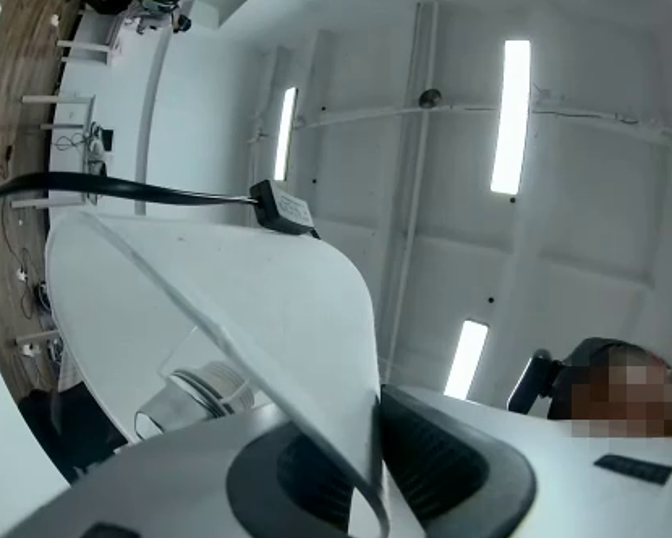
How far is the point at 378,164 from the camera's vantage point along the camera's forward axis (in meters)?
2.798

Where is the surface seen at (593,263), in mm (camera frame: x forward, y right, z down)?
(1577, 2435, -38)

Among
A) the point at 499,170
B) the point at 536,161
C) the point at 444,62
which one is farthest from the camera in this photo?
the point at 444,62

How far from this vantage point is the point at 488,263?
7.344ft

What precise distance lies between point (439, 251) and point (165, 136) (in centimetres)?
421.4

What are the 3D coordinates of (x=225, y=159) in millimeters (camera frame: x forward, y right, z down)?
(3814, -1892, -1814)

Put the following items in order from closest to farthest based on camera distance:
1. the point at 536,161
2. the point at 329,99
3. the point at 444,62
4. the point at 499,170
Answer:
the point at 499,170 < the point at 536,161 < the point at 444,62 < the point at 329,99

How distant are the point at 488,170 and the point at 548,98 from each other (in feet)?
3.074

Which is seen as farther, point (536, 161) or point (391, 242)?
point (391, 242)

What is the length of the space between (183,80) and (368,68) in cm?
283.7

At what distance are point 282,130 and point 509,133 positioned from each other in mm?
2654

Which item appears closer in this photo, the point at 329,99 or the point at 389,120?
the point at 389,120

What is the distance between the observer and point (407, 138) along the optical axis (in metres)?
2.540

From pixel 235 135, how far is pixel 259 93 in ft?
2.945

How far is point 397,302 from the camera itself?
2.832m

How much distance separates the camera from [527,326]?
205.5 cm

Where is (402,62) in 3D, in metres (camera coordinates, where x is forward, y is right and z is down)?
(2.335, 0.724, -2.514)

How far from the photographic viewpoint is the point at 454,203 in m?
2.371

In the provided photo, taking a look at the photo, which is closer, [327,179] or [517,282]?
[517,282]

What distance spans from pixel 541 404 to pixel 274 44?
659.3cm

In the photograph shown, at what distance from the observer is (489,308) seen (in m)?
2.285

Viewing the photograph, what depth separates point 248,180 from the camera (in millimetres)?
4129

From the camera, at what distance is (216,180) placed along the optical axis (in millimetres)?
3824
